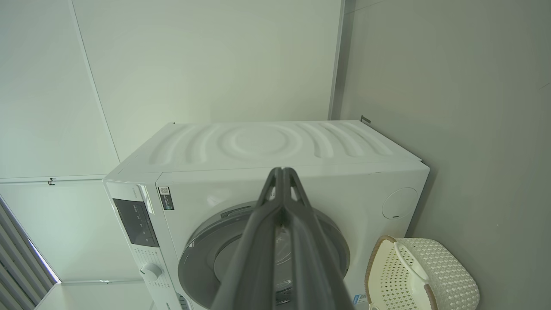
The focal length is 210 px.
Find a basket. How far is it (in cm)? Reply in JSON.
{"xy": [406, 286], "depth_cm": 61.2}
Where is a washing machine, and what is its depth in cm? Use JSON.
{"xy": [184, 185], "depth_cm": 47.6}
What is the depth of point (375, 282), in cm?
65.4
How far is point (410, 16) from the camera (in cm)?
59.6
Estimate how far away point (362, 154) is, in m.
0.60
